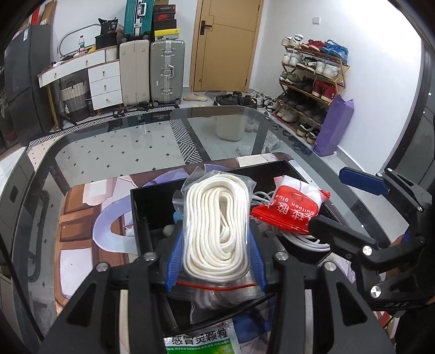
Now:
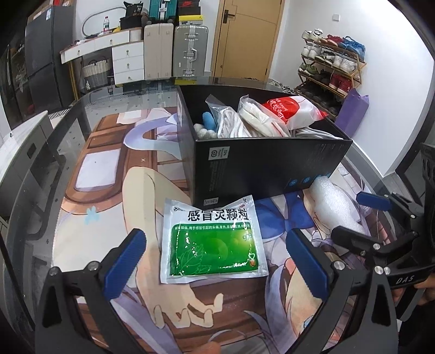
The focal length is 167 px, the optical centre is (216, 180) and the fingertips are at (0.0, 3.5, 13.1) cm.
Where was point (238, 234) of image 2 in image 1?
[217, 348]
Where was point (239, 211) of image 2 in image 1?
[218, 332]
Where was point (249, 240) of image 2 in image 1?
[229, 351]
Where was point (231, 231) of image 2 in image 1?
[212, 349]
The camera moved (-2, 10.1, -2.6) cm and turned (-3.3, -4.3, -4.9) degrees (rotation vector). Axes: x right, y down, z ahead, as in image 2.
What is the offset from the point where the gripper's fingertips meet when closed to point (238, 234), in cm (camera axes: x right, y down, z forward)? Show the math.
In image 1: (217, 348)
Lens distortion: too large to triangulate
Depth by eye ≈ 12.4 cm
Right of the camera = (x − centre x) × depth / focal length = (238 − 216) × 12.4 / 167 = 1.6 cm
Down from the camera = (y − centre y) × depth / focal length = (234 − 180) × 12.4 / 167 = 4.0 cm
From the fingertips = (right, down, depth) − fingertips = (1.6, 4.0, 12.4) − (0.0, 3.5, 13.1) = (1.6, 0.5, -0.7) cm
Is that point where the fingertips would close? yes
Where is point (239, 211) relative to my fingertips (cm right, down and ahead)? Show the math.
In image 1: (218, 332)
Lens distortion: too large to triangulate
Depth by eye ≈ 13.5 cm
Right of the camera = (x − centre x) × depth / focal length = (239 − 216) × 13.5 / 167 = 1.9 cm
Down from the camera = (y − centre y) × depth / focal length = (211 − 180) × 13.5 / 167 = 2.5 cm
From the fingertips = (right, down, depth) − fingertips = (1.9, 2.5, 13.5) − (0.0, 3.5, 13.1) = (1.9, -1.0, 0.4) cm
Is that point where the fingertips would close? maybe
